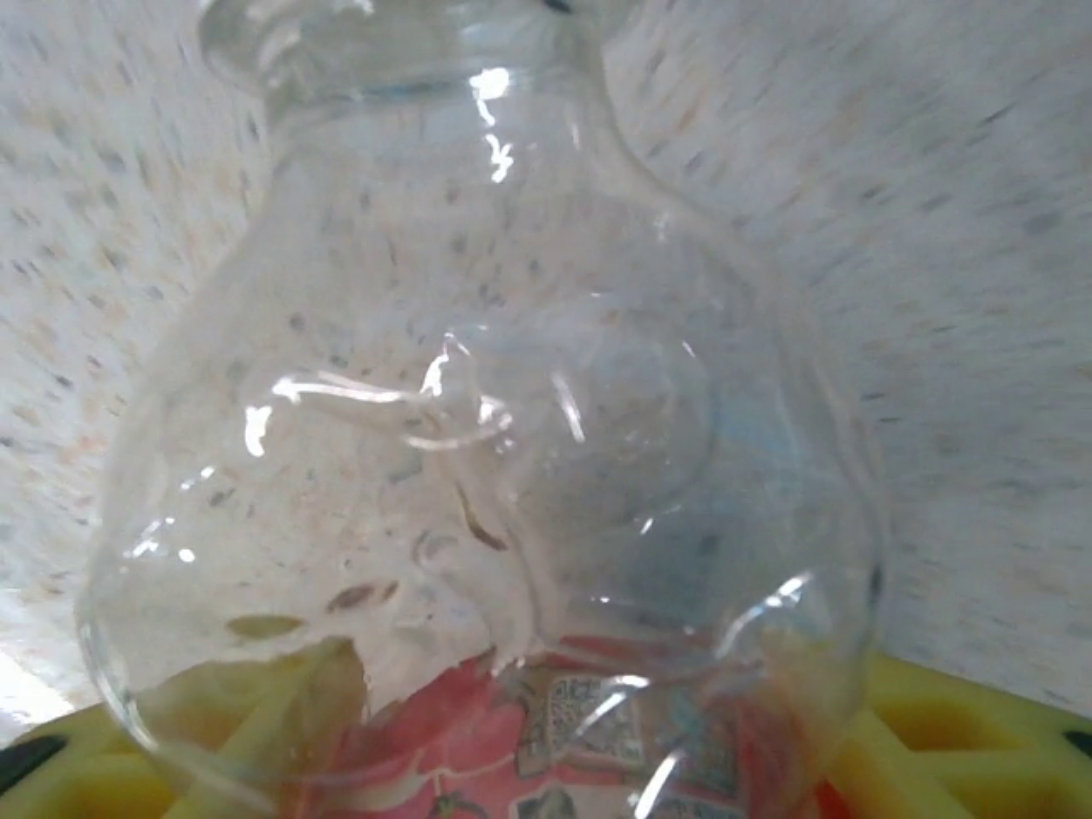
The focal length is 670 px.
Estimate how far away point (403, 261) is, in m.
0.132
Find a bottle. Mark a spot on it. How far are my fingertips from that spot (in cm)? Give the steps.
Where the fingertips would meet: at (558, 664), depth ≈ 9.3 cm
Bottle: at (495, 487), depth ≈ 13.5 cm
Ahead = object depth - fingertip depth = 13.5 - 9.3 = 4.2 cm
Right of the fingertips ≈ -1.2 cm
Down from the fingertips ≈ -2.0 cm
Straight-line distance = √(ahead² + right² + down²) = √(4.2² + (-1.2)² + (-2.0)²) = 4.8 cm
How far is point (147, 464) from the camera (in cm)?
12.9
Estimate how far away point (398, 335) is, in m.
0.132
